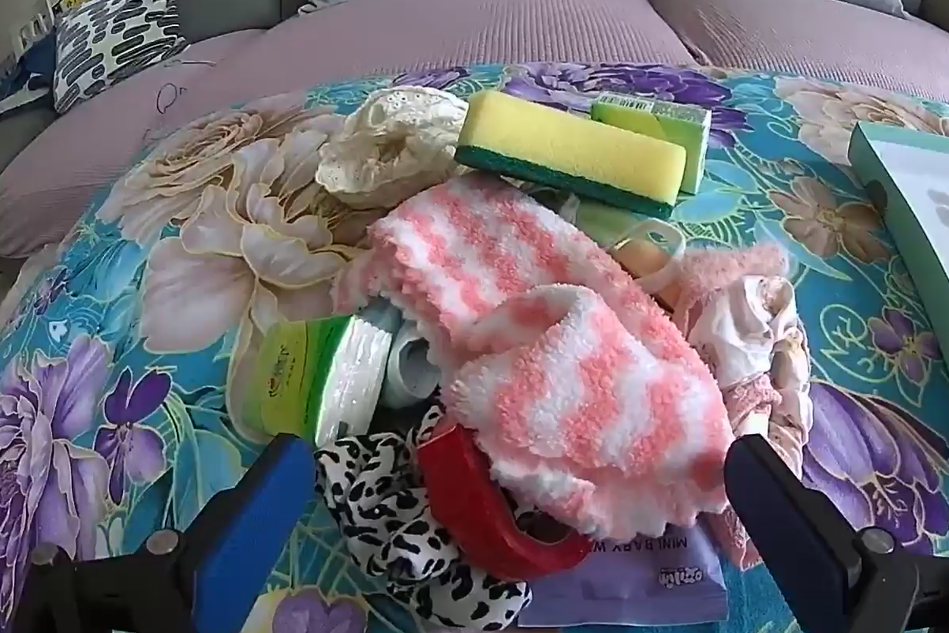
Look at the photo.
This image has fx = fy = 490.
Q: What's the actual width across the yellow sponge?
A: 0.031 m.
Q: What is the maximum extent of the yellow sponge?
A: 0.091 m.
